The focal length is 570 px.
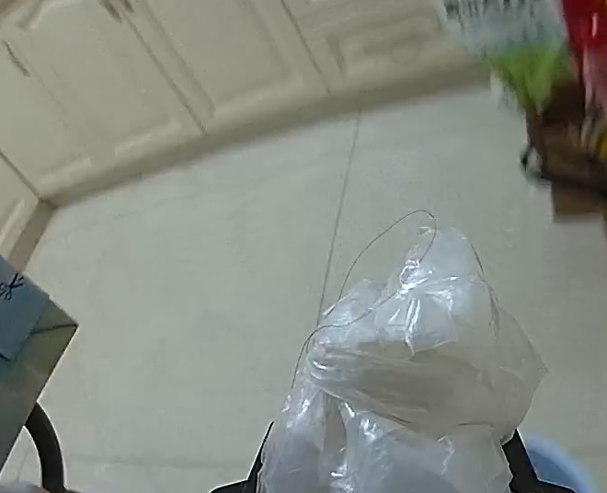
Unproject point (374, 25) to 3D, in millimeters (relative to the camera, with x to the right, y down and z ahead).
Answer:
(154, -524, 1264)

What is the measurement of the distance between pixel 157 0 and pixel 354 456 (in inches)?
56.31

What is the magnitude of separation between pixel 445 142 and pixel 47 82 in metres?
1.166

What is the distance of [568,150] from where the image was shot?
729 millimetres

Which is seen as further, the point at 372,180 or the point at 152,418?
the point at 372,180

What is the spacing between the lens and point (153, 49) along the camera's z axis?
4.656 feet

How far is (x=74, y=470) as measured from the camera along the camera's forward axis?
1137mm

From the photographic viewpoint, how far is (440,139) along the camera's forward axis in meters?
1.284

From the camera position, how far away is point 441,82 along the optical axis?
1339 mm

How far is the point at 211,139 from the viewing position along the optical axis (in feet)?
5.365

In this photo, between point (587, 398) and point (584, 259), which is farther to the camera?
point (584, 259)

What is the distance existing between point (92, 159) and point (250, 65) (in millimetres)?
683

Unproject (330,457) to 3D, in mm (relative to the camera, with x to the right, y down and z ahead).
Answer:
(4, 36, 92)

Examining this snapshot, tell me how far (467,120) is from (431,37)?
21.9 cm

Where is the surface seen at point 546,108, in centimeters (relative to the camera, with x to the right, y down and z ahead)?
(43.3, -25.9, 94.7)

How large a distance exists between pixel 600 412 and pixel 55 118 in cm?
167.0

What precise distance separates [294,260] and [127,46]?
29.99 inches

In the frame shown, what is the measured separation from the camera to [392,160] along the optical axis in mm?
1308

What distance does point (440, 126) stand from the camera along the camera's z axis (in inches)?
51.78

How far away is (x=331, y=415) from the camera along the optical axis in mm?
95

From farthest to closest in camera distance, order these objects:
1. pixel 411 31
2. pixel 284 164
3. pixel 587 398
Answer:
pixel 284 164 → pixel 411 31 → pixel 587 398

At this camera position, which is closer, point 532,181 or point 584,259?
point 584,259

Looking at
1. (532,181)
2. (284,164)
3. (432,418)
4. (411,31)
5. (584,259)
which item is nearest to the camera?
(432,418)
